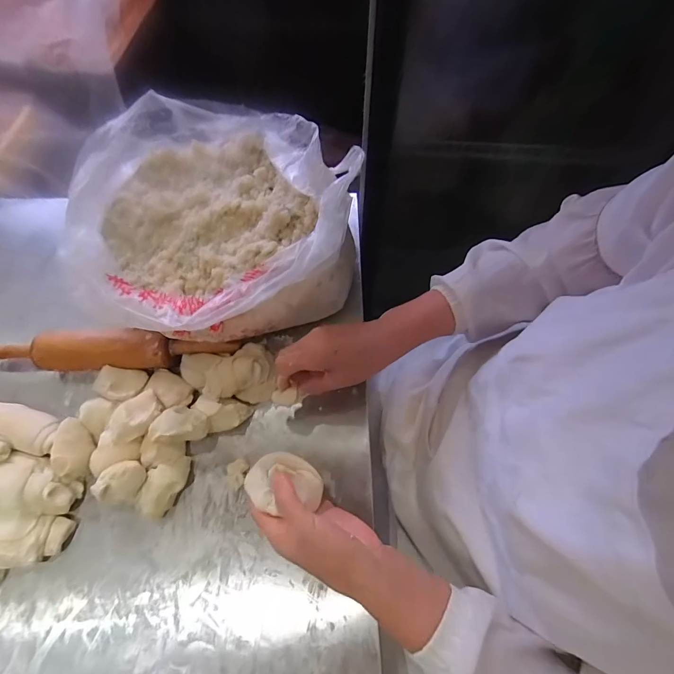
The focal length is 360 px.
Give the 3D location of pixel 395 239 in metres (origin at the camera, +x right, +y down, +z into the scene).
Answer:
(0.166, -0.276, 1.033)

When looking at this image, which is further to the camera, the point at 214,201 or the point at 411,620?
the point at 214,201

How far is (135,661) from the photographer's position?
36.6 centimetres

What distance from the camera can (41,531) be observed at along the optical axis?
1.292 ft

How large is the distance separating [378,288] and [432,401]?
0.713m

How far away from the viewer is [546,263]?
362 mm

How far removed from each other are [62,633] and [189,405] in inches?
9.90

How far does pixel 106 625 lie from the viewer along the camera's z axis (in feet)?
1.234

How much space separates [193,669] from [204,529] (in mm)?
124

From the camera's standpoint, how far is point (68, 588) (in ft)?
1.288

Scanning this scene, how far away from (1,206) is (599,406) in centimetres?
87.1

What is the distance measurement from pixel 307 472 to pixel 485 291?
266mm

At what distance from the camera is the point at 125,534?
41.2 cm

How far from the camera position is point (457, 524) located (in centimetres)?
38.1

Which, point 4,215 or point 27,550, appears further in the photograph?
point 4,215

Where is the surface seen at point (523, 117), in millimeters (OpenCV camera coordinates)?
(405, -478, 792)

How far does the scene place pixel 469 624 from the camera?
0.293m

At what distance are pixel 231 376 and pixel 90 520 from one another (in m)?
0.226

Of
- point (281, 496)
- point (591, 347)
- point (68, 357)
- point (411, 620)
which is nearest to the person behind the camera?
point (591, 347)

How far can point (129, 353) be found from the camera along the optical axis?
0.452 metres

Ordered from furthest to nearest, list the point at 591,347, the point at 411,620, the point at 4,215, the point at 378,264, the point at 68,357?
the point at 378,264, the point at 4,215, the point at 68,357, the point at 411,620, the point at 591,347

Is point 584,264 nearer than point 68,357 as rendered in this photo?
Yes

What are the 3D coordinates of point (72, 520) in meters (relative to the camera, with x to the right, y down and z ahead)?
(-0.301, 0.209, 0.414)
